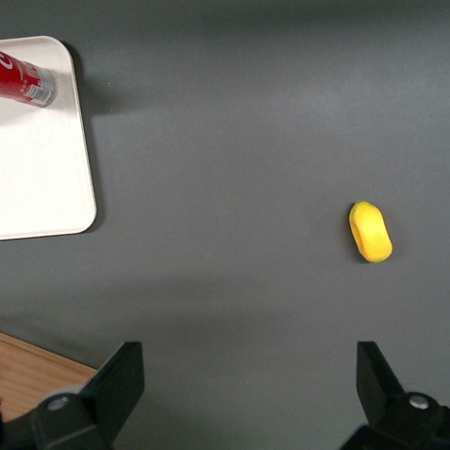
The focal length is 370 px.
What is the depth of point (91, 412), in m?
0.10
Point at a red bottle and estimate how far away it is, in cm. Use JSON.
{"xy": [5, 72], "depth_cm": 38.9}
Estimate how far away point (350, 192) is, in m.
0.51
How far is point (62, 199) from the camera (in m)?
0.51
